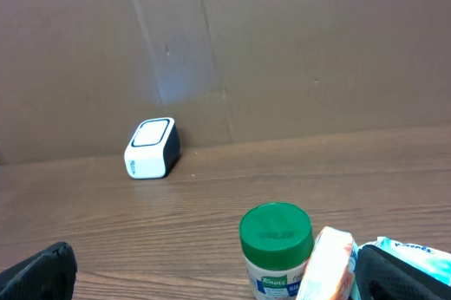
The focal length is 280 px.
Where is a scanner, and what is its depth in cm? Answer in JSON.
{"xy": [153, 147], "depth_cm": 56.1}
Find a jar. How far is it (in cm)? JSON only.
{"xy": [276, 255], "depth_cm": 22.9}
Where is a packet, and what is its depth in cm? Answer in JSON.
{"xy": [326, 273], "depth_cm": 22.4}
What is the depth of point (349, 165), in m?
0.465
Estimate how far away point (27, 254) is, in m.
0.433
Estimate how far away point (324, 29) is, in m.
0.507
